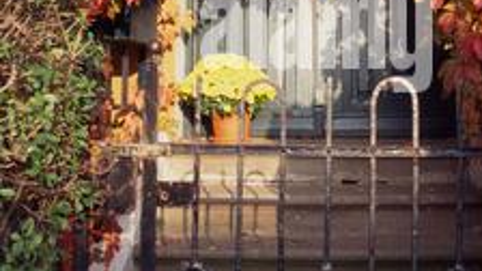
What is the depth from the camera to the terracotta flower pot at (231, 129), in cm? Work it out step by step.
Edges: (211, 127), (251, 127)
Physical size across the line of sight ≈ 28.5 cm
Size in the image = 251 − 211 = 40 px
Focal length ≈ 880 px
Depth = focal length × physical size / size in the image = 880 × 28.5 / 40 = 627.0 cm
